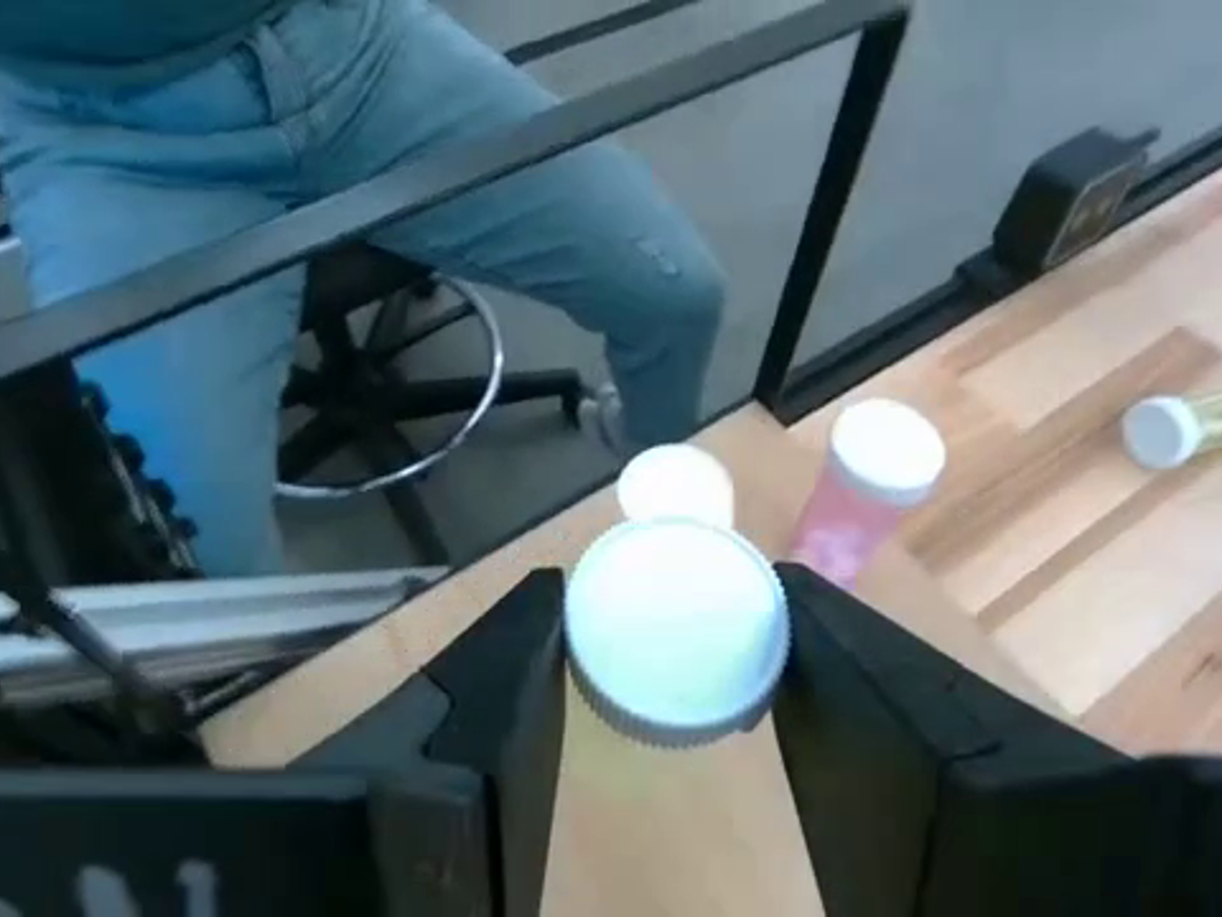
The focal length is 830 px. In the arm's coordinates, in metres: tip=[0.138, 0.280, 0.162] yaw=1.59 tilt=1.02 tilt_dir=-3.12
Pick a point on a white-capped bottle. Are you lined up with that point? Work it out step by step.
White-capped bottle: pixel (675, 627)
Where the gripper would land if it went straight down: (660, 606)
Gap right in the picture ≈ 0.000 m
Gap up in the picture ≈ -0.010 m
Picture right, in the arm's axes = (cos(yaw), sin(yaw)) = (cos(1.59), sin(1.59)) = (-0.019, 1.000)
Picture up, in the arm's axes = (-sin(yaw), cos(yaw)) = (-1.000, -0.019)
Move = gap right × picture right + gap up × picture up = 0.000 × (-0.019, 1.000) + (-0.010) × (-1.000, -0.019) = (0.010, 0.000) m
Goal = tip + move = (0.138, 0.280) + (0.010, 0.000) = (0.148, 0.280) m
Length of the move = √(0.010² + 0.000²) = 0.010 m
Lined up (within 0.02 m)? 0.010 < 0.02, so yes
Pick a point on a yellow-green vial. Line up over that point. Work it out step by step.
Yellow-green vial: pixel (1207, 416)
Where the gripper would land if it went straight down: (660, 606)
Gap right in the picture ≈ 0.238 m
Gap up in the picture ≈ 0.164 m
Picture right, in the arm's axes = (cos(yaw), sin(yaw)) = (cos(1.59), sin(1.59)) = (-0.019, 1.000)
Picture up, in the arm's axes = (-sin(yaw), cos(yaw)) = (-1.000, -0.019)
Move = gap right × picture right + gap up × picture up = 0.238 × (-0.019, 1.000) + 0.164 × (-1.000, -0.019) = (-0.169, 0.235) m
Goal = tip + move = (0.138, 0.280) + (-0.169, 0.235) = (-0.031, 0.515) m
Length of the move = √((-0.169)² + 0.235²) = 0.289 m
Already lined up (within 0.02 m)? 0.289 ≥ 0.02, so no
